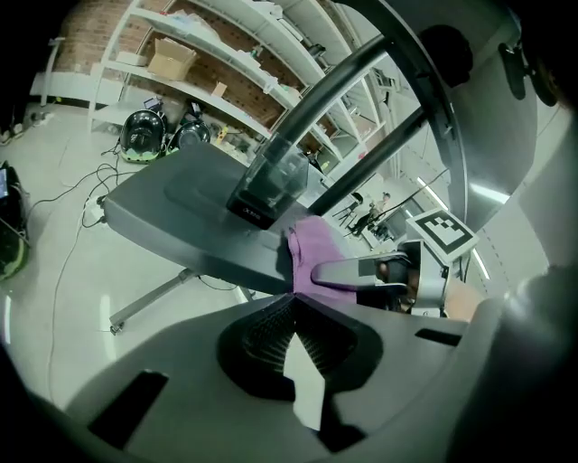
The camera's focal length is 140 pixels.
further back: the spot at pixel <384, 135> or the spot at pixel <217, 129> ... The spot at pixel <384, 135>
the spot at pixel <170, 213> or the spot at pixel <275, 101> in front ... The spot at pixel <170, 213>
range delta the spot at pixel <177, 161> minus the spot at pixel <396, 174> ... -13.1 feet
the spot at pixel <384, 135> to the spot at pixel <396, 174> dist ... 6.9 feet
